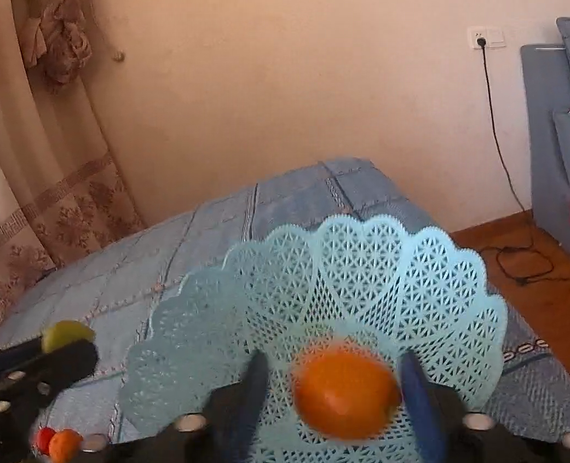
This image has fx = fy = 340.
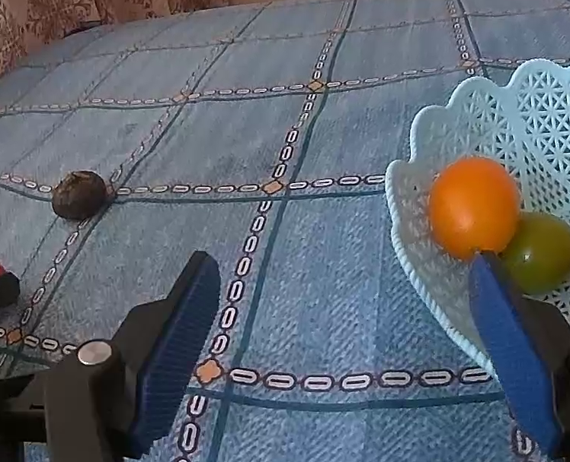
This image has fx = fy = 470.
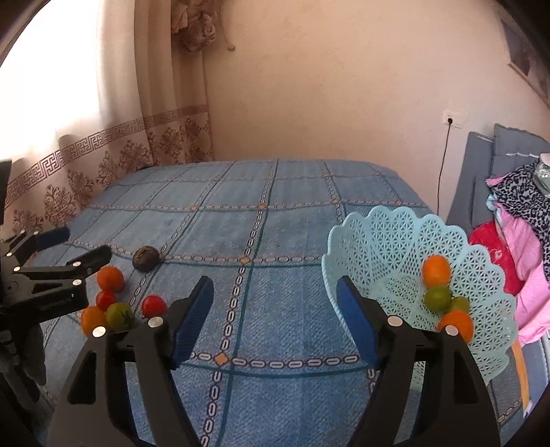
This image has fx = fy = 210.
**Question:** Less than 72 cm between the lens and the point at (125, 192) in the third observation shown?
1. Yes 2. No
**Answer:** 1

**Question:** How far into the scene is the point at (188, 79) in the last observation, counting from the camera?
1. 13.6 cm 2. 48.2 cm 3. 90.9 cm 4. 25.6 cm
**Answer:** 3

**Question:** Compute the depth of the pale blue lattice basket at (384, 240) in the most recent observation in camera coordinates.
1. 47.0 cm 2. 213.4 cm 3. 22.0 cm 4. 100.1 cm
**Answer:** 3

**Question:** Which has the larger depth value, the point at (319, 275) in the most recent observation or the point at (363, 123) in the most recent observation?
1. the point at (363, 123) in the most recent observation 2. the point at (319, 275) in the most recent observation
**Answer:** 1

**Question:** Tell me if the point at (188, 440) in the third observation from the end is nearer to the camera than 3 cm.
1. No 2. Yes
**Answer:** 1

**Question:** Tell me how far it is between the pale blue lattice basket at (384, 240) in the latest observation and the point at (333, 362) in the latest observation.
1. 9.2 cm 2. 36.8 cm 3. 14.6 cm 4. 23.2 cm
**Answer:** 3

